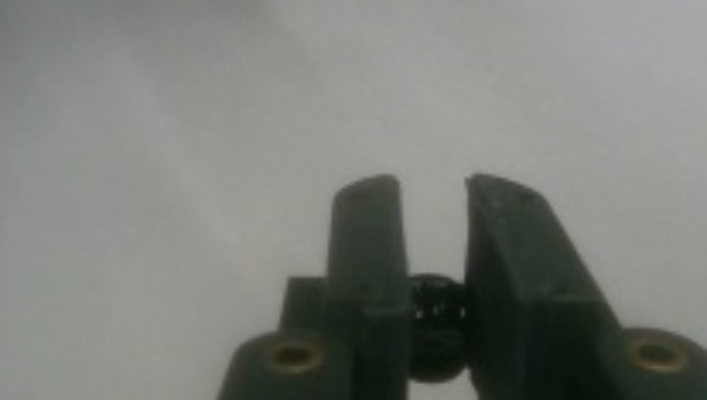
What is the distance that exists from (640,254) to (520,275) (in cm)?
10.3

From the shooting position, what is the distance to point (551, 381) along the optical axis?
75mm

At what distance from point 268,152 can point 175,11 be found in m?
0.065

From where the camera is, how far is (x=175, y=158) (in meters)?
0.192

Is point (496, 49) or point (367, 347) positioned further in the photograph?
point (496, 49)

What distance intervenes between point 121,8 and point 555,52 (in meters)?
0.130

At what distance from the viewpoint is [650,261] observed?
0.167m

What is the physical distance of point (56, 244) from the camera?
0.584ft

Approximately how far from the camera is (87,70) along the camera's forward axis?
0.698 ft

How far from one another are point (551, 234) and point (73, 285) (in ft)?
0.405

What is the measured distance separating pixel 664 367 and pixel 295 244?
115 mm

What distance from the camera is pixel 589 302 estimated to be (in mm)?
73

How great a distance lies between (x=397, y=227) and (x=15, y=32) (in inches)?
7.06

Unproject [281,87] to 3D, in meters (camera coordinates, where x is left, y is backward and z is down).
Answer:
(0.020, -0.206, -0.031)

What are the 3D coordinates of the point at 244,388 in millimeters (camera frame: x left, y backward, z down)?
(10, -66, 17)

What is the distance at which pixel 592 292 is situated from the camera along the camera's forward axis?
0.245 ft

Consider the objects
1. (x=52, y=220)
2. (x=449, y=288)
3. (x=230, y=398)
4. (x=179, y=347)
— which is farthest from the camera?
(x=52, y=220)

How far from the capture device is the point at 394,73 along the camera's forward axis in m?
0.206

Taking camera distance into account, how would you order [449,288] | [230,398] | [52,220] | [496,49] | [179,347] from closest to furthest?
[230,398], [449,288], [179,347], [52,220], [496,49]

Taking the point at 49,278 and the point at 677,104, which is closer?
the point at 49,278

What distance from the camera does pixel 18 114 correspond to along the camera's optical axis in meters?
0.204

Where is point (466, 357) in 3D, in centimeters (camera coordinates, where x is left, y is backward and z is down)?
(-1.5, -9.6, 2.0)

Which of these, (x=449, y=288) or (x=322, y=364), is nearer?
(x=322, y=364)
